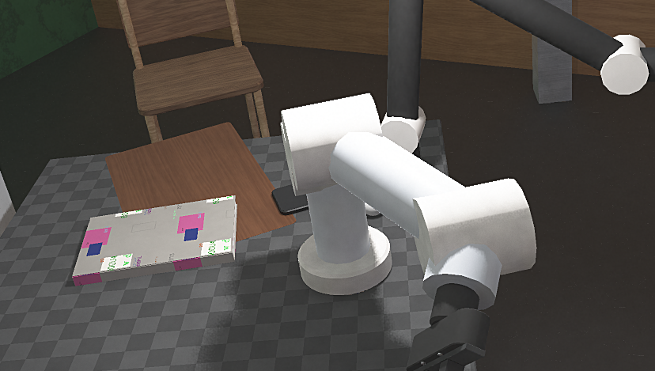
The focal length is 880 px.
The spot at pixel (560, 236) or the book near (157, 240), farther from camera?
[A] the spot at pixel (560, 236) [B] the book near (157, 240)

[A]

From the camera, how far is the spot at pixel (196, 260)?
[A] 1.3 m [B] 0.6 m

[A]

I want to know how far the spot at pixel (166, 365) is from the camera.
[A] 1.1 m [B] 2.3 m

[A]

